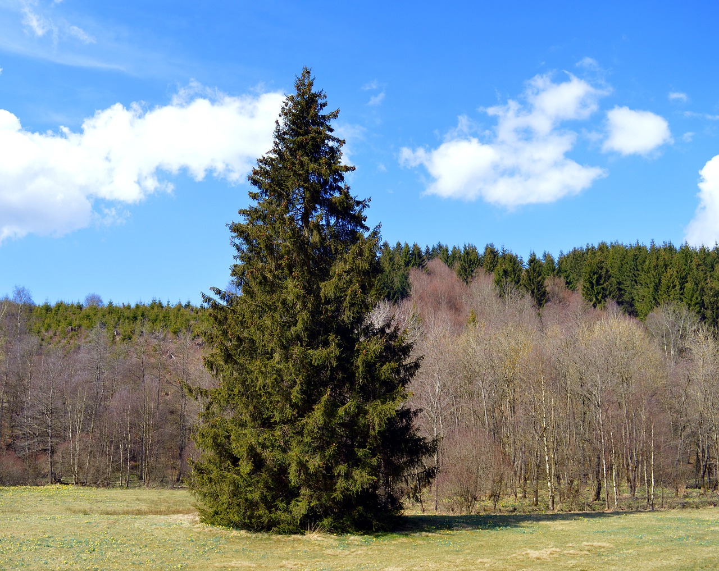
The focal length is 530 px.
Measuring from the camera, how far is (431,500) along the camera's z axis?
33.6 meters

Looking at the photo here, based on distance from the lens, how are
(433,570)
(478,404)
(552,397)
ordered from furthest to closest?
(478,404), (552,397), (433,570)

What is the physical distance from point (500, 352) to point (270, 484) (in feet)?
107

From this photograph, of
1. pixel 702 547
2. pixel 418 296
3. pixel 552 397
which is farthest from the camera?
pixel 418 296

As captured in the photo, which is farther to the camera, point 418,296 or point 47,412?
point 418,296

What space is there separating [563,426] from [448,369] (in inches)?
402

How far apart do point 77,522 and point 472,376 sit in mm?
35024

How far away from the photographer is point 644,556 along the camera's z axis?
14641mm

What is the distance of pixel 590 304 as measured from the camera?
75.8 metres

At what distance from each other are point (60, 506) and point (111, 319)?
56.2 m

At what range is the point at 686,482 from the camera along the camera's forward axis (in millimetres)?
44656

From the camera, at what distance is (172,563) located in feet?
43.7

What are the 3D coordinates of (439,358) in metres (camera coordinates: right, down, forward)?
(6.56, 5.98, 43.25)

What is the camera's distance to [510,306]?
226 ft

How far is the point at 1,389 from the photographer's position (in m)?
53.6

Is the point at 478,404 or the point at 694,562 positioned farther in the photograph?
the point at 478,404

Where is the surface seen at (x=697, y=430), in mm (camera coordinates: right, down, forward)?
(28574, 12236, 44562)

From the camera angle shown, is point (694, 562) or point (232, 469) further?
point (232, 469)

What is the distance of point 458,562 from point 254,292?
11.3m

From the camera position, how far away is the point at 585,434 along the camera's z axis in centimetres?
3856

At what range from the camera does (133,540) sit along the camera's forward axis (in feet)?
51.6

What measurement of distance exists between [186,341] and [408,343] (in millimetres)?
44373

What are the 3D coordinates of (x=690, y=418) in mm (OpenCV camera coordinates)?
(27448, 10989, 43750)
